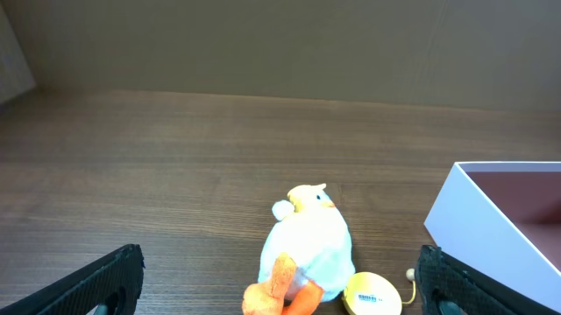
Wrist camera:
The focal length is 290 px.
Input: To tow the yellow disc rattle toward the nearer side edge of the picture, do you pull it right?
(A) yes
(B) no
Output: A
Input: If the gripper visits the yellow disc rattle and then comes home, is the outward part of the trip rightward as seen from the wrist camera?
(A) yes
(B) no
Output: A
